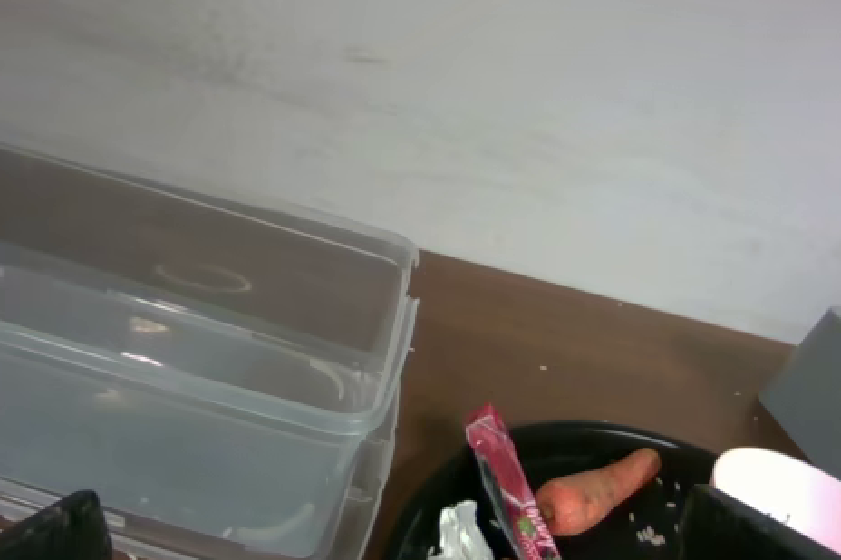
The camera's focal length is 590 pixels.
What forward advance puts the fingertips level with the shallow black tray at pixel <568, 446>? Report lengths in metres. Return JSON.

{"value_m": 0.239}

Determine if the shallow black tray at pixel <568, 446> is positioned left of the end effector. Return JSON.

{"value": false}

